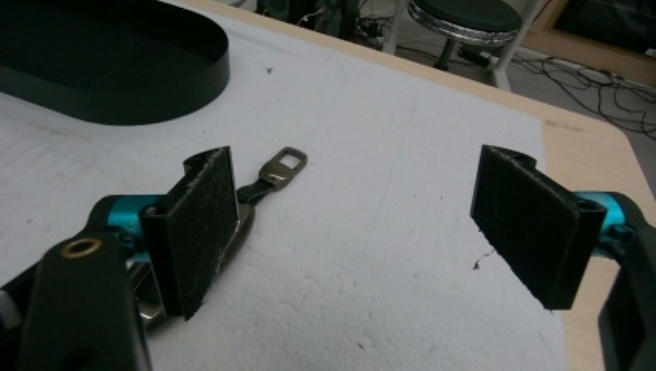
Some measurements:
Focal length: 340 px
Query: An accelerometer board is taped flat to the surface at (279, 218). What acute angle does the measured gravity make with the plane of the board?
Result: 90 degrees
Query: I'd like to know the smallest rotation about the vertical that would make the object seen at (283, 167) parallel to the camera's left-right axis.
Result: 63 degrees
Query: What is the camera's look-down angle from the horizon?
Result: 47 degrees
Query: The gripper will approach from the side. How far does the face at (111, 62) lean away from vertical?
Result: 90 degrees
